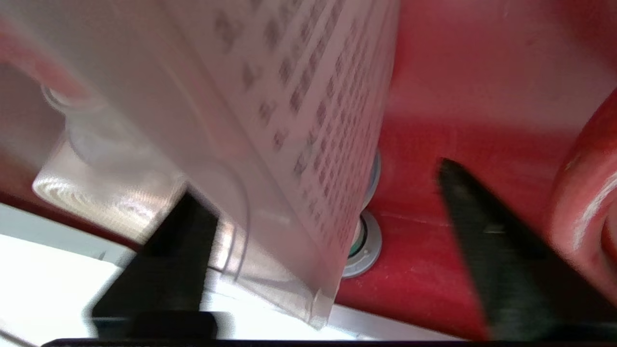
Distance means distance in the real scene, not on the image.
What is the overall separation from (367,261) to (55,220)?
36.4 centimetres

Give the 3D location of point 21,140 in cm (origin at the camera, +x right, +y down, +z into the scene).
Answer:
(-22.5, -2.7, 24.2)

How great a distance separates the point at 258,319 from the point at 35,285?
1.543 feet

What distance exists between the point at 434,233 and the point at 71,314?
61.6 centimetres

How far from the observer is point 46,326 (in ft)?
1.744

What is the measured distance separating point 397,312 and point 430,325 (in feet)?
0.149

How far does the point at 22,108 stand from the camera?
0.788ft

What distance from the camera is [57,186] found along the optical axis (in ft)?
0.734

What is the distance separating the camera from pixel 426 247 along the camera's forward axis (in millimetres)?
465

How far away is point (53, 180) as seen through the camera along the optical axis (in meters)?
0.222

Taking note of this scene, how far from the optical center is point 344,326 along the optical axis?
1.250 feet

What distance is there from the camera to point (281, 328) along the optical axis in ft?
1.285

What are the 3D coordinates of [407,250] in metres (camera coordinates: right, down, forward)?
(0.143, 0.113, 0.468)

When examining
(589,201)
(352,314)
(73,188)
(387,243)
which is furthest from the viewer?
(387,243)

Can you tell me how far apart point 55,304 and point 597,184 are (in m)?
0.736

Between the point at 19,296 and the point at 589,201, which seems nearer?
the point at 589,201

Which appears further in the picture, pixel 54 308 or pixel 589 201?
pixel 54 308

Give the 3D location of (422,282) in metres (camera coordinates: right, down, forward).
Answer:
(0.160, 0.154, 0.447)

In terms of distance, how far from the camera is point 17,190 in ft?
0.811

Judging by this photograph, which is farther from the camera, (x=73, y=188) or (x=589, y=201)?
(x=73, y=188)

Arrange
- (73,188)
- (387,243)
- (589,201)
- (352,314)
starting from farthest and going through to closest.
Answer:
1. (387,243)
2. (352,314)
3. (73,188)
4. (589,201)

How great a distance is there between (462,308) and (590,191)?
38.7 cm

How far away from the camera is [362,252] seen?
447 millimetres
